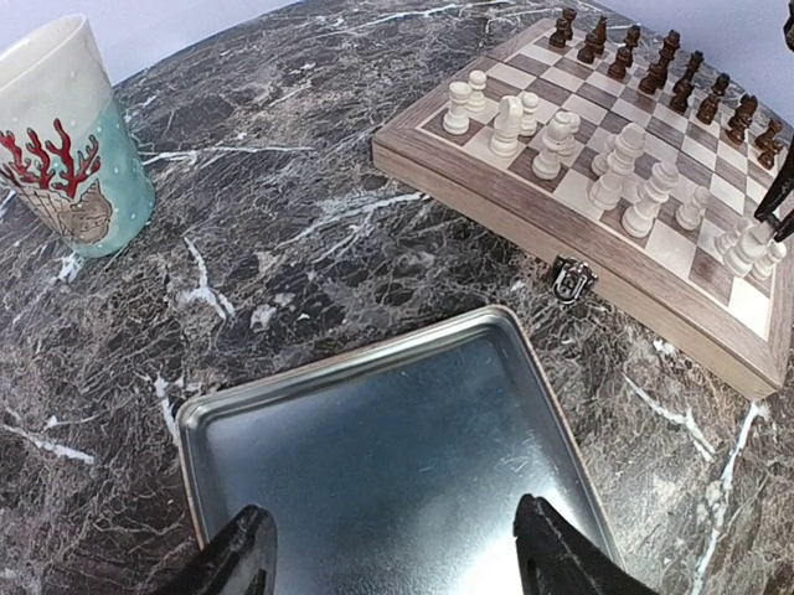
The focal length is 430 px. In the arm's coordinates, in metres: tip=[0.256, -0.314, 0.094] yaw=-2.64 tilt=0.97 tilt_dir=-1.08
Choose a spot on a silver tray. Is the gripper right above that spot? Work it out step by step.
Silver tray: pixel (392, 453)
Where the gripper would land: (393, 529)
Error right in the image ≈ 0.000 m
Error up in the image ≈ 0.034 m
Image right, in the arm's axes = (cos(yaw), sin(yaw)) = (cos(-2.64), sin(-2.64)) = (-0.877, -0.481)
Image up, in the arm's axes = (-sin(yaw), cos(yaw)) = (0.481, -0.877)
Move = error right × image right + error up × image up = 0.000 × (-0.877, -0.481) + 0.034 × (0.481, -0.877) = (0.016, -0.030) m
New position = tip + move = (0.256, -0.314) + (0.016, -0.030) = (0.272, -0.344) m
Distance to move = √(0.016² + (-0.030)²) = 0.034 m
Lined up (within 0.02 m)? 0.034 ≥ 0.02, so no
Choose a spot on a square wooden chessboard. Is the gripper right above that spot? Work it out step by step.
Square wooden chessboard: pixel (668, 278)
Where the gripper would land: (393, 529)
Error right in the image ≈ 0.149 m
Error up in the image ≈ 0.108 m
Image right, in the arm's axes = (cos(yaw), sin(yaw)) = (cos(-2.64), sin(-2.64)) = (-0.877, -0.481)
Image up, in the arm's axes = (-sin(yaw), cos(yaw)) = (0.481, -0.877)
Move = error right × image right + error up × image up = 0.149 × (-0.877, -0.481) + 0.108 × (0.481, -0.877) = (-0.079, -0.166) m
New position = tip + move = (0.256, -0.314) + (-0.079, -0.166) = (0.177, -0.480) m
Distance to move = √((-0.079)² + (-0.166)²) = 0.184 m
Lined up (within 0.02 m)? 0.184 ≥ 0.02, so no
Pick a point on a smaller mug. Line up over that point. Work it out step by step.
Smaller mug: pixel (70, 160)
Where the gripper would land: (393, 529)
Error right in the image ≈ -0.170 m
Error up in the image ≈ 0.154 m
Image right, in the arm's axes = (cos(yaw), sin(yaw)) = (cos(-2.64), sin(-2.64)) = (-0.877, -0.481)
Image up, in the arm's axes = (-sin(yaw), cos(yaw)) = (0.481, -0.877)
Move = error right × image right + error up × image up = -0.170 × (-0.877, -0.481) + 0.154 × (0.481, -0.877) = (0.223, -0.053) m
New position = tip + move = (0.256, -0.314) + (0.223, -0.053) = (0.479, -0.367) m
Distance to move = √(0.223² + (-0.053)²) = 0.229 m
Lined up before the move (within 0.02 m)? 0.229 ≥ 0.02, so no
